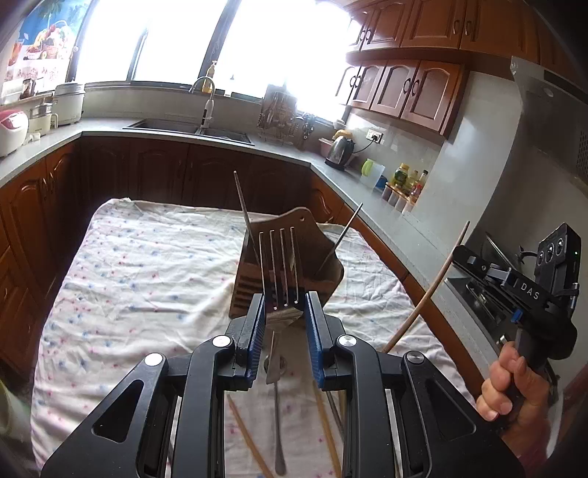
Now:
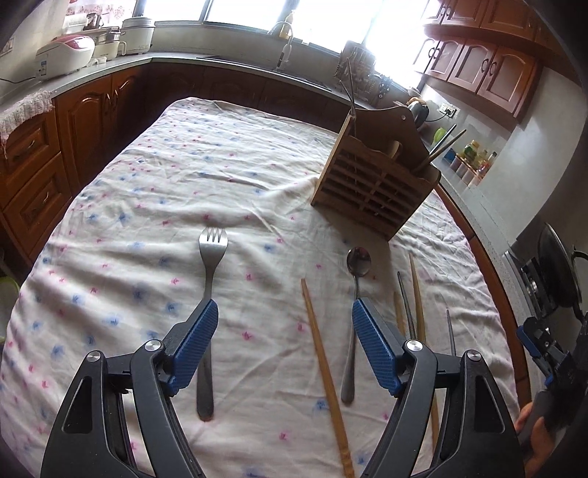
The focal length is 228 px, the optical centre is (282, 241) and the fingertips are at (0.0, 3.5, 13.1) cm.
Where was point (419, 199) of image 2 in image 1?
[328, 296]
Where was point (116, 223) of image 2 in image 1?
[80, 368]
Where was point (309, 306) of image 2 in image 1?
[236, 413]
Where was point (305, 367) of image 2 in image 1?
[242, 456]
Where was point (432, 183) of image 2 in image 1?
[336, 282]
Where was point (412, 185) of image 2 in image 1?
[317, 289]
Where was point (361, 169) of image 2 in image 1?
[263, 288]
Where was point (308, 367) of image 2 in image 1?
[244, 456]
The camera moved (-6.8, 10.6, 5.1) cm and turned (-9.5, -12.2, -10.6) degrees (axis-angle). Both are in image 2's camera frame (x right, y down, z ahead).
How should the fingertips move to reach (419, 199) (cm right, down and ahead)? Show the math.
Match in image 1: (328, 296)
Lens distortion: too large to triangulate
Depth ~ 27.5 cm
Right of the camera ~ 19.3 cm
Down from the camera ~ -5.9 cm
From the fingertips = (right, down, depth) - fingertips = (19.3, -5.9, 27.5) - (0.0, 3.5, 13.1) = (19.3, -9.4, 14.4) cm
Is that point where the fingertips would close? no
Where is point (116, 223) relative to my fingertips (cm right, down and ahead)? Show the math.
Match in image 1: (80, 368)
Lens distortion: too large to triangulate
Depth ~ 19.8 cm
Right of the camera ~ -18.0 cm
Down from the camera ~ -2.0 cm
From the fingertips = (right, down, depth) - fingertips = (-18.0, -2.0, 19.8) - (0.0, 3.5, 13.1) = (-18.0, -5.5, 6.7) cm
Is that point where the fingertips would close? no
